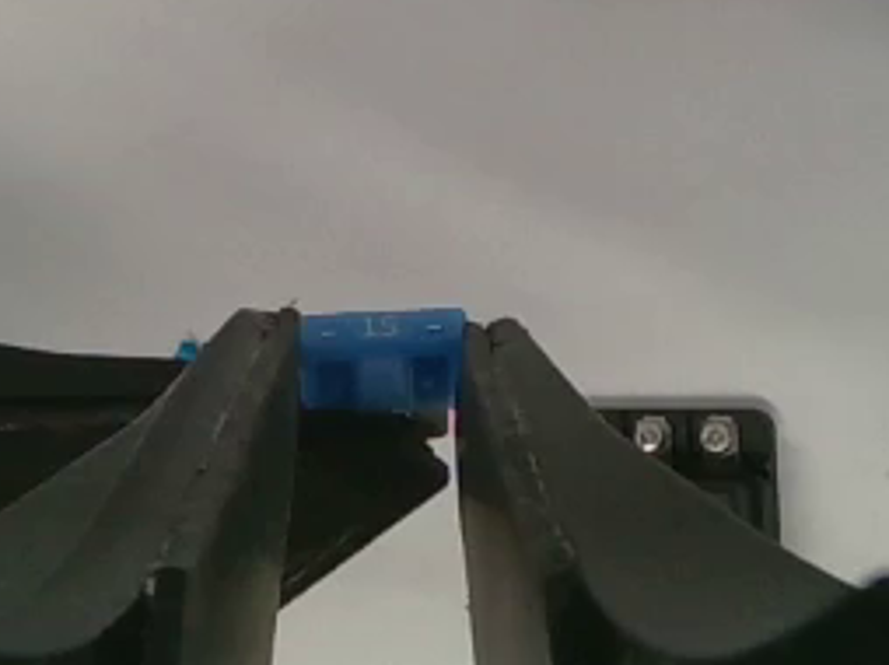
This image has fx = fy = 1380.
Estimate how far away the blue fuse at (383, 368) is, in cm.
15.5
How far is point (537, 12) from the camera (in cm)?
33.7
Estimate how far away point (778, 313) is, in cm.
29.6
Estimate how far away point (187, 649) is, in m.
0.08
